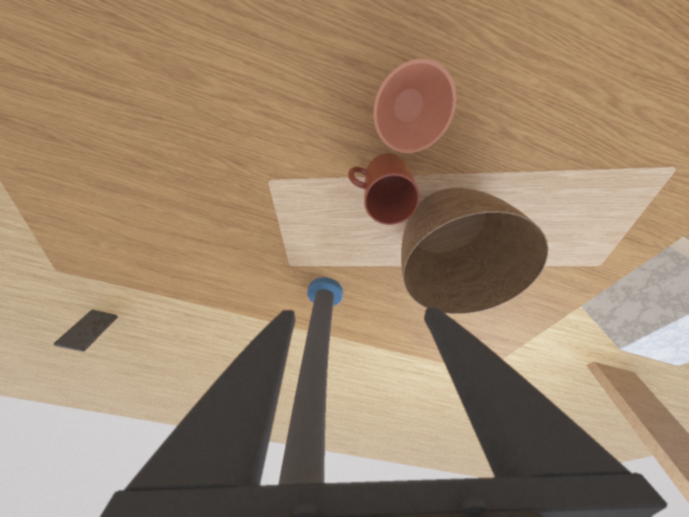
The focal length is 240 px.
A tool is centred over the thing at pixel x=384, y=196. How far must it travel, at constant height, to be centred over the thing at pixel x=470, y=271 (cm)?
About 15.6 cm.
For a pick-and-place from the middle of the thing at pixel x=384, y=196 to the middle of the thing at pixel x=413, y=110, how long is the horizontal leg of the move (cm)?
About 10.7 cm.
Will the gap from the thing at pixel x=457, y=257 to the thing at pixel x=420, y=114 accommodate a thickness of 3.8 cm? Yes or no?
Yes.
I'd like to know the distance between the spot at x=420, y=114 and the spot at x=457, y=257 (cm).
About 28.4 cm.
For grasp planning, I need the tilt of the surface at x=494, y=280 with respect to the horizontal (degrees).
About 84°.
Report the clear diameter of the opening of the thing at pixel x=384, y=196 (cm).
About 7.3 cm.
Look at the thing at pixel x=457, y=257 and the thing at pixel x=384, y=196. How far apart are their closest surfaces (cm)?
About 1.8 cm.
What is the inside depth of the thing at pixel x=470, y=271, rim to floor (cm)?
About 14.3 cm.
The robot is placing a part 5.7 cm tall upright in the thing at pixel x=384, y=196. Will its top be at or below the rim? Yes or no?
Yes.
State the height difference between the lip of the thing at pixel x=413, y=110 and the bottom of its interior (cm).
About 5.1 cm.
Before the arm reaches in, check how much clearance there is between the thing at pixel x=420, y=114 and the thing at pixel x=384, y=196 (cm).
About 1.5 cm.
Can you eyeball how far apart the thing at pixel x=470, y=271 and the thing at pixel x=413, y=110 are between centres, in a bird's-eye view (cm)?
About 22.3 cm.
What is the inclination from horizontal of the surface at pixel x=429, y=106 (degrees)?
About 48°.
